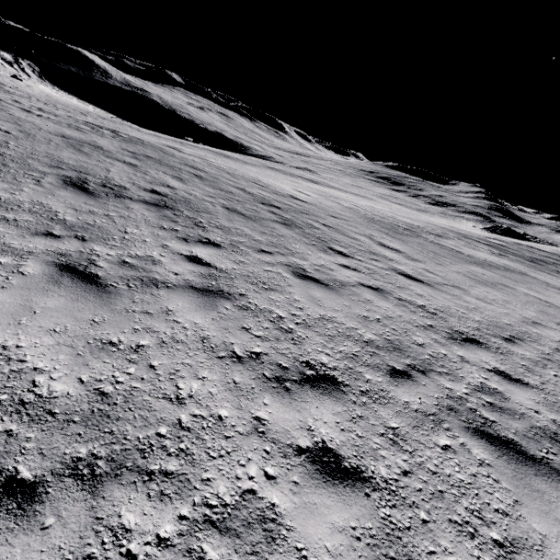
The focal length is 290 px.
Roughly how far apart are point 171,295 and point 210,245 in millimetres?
2399

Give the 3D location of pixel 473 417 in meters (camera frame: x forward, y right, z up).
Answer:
(3.76, 2.47, -1.75)

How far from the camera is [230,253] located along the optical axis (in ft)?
20.9

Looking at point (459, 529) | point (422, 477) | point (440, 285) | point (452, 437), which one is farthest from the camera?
point (440, 285)

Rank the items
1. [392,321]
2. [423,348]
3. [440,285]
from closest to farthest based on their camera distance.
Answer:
[423,348], [392,321], [440,285]

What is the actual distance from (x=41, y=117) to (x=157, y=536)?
53.9 ft

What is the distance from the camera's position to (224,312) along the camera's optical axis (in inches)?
169

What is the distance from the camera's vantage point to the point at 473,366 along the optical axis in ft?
16.3

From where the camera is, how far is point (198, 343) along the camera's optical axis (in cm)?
353

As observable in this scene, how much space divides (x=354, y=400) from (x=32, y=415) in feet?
9.90

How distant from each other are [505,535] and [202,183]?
11678 millimetres

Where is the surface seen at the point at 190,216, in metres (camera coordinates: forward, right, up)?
(7.65, -2.31, 1.66)

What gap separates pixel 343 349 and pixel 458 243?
60.3 feet

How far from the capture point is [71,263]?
425cm

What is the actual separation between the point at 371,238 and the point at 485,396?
8606mm

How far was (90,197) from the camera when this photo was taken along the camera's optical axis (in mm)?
6644

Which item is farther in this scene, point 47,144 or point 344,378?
point 47,144

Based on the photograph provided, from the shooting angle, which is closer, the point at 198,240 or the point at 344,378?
the point at 344,378

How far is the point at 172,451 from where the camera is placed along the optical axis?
234 cm

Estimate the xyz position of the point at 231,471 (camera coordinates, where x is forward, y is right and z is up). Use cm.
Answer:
(233, -38, -150)

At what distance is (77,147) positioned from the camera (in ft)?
32.6

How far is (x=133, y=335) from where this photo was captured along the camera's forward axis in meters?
3.34
